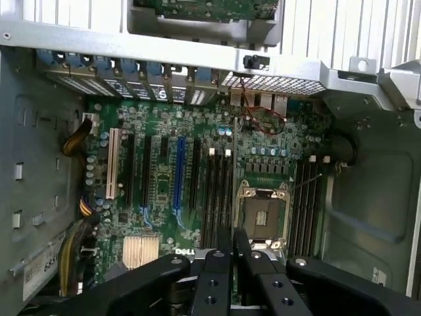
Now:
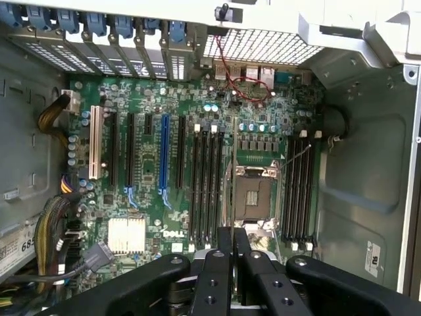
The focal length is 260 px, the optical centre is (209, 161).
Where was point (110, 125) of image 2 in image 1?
[128, 146]
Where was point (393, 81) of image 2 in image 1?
[403, 120]
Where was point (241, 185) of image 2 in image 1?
[251, 206]
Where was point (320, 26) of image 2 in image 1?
[338, 70]
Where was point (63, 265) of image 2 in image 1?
[81, 283]
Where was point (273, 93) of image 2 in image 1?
[285, 120]
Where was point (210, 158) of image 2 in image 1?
[222, 180]
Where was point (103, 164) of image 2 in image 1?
[120, 185]
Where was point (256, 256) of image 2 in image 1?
on the gripper
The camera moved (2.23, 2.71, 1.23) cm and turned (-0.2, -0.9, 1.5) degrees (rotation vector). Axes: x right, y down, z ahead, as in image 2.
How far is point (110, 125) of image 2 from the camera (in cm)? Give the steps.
Match in image 1: (128, 146)
Lens distortion: small
Corrected for the turn = (128, 146) rotated by (0.2, 0.9, -1.5) degrees = (132, 147)
Shift in x = 132 − 110 = 22 px
Pixels from centre = 132 − 209 = -77 px
Depth = (focal length × move right − pixels from centre × move ahead) ÷ shift = (260 × 2.23 − (-77) × 1.23) ÷ 22 = (579.8 − (-94.71)) ÷ 22 = 674.51 ÷ 22 = 30.7 cm
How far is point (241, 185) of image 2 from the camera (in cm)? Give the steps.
Match in image 1: (251, 206)
Lens distortion: small
Corrected for the turn = (251, 206) rotated by (0.2, 0.9, -1.5) degrees = (256, 204)
Shift in y = 204 − 185 = 19 px
Pixels from centre = 204 − 161 = 43 px
Depth = (focal length × move down − pixels from centre × move ahead) ÷ shift = (260 × 2.71 − 43 × 1.23) ÷ 19 = (704.6 − 52.89) ÷ 19 = 651.71 ÷ 19 = 34.3 cm
